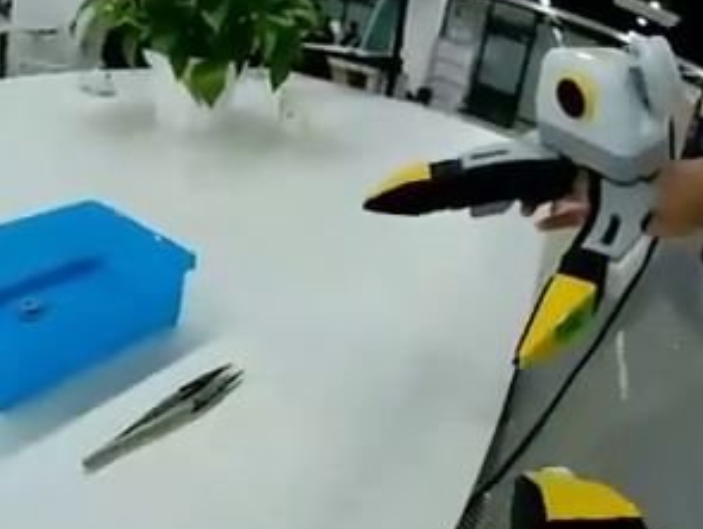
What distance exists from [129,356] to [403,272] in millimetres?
296

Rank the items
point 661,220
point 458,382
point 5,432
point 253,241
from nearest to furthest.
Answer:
1. point 5,432
2. point 661,220
3. point 458,382
4. point 253,241

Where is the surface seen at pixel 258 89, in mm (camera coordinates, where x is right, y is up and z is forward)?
(-249, 496, 1345)

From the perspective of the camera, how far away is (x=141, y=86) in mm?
1083

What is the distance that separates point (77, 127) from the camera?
68.9 cm

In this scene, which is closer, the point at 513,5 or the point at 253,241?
the point at 253,241

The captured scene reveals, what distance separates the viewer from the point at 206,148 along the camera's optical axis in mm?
723

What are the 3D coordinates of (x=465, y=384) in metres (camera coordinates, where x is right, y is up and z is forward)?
(0.089, -0.090, 0.369)

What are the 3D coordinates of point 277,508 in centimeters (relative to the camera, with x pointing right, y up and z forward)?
(-3.2, -12.3, 23.0)

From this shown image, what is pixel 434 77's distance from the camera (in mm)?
6249

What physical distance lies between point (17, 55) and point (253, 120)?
284.2 centimetres

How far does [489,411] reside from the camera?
0.348 m

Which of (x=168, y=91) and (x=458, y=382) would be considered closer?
(x=458, y=382)

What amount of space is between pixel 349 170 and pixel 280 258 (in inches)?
14.28

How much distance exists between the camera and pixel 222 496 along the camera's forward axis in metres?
0.226

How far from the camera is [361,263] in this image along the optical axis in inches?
19.97

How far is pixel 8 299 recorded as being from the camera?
295mm

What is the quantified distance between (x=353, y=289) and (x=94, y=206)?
0.772ft

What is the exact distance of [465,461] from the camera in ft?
0.970

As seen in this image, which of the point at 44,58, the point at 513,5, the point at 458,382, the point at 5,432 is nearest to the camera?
the point at 5,432

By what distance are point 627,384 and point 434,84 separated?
6.525 metres

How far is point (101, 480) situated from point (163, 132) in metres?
0.668
